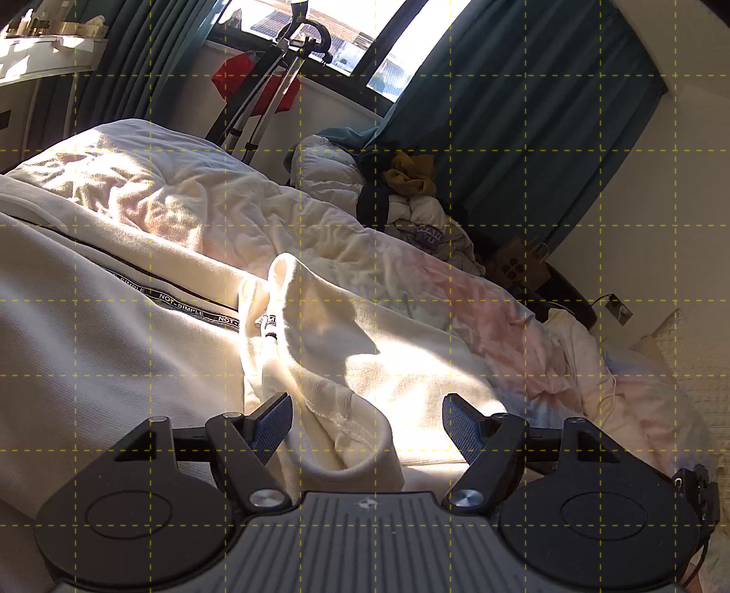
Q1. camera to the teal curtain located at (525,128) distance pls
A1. 149 centimeters

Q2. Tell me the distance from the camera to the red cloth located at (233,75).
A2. 102 centimeters

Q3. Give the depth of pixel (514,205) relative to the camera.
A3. 181 centimeters

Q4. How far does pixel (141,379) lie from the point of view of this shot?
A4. 16 centimeters

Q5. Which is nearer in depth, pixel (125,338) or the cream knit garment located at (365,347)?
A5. pixel (125,338)

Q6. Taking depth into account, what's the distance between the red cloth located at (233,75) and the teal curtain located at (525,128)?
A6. 147 centimeters

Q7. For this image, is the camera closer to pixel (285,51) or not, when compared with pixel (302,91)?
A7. yep

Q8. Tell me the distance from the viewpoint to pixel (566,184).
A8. 174 centimeters

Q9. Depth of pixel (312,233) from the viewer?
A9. 54 centimeters

